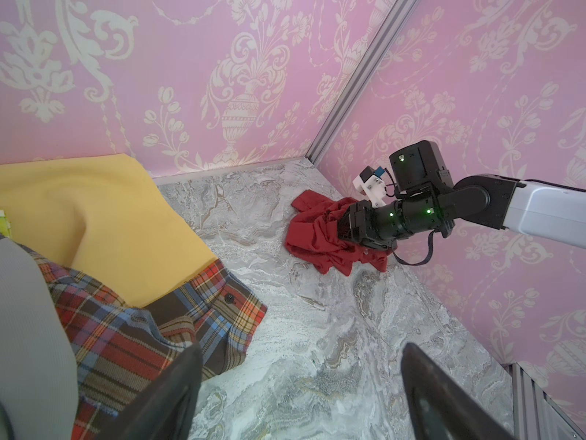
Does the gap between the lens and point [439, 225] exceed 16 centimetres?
yes
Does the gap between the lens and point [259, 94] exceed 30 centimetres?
yes
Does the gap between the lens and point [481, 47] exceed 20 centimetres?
yes
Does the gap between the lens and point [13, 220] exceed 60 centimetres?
no
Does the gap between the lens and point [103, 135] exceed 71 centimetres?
no
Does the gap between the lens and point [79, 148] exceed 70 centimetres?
no
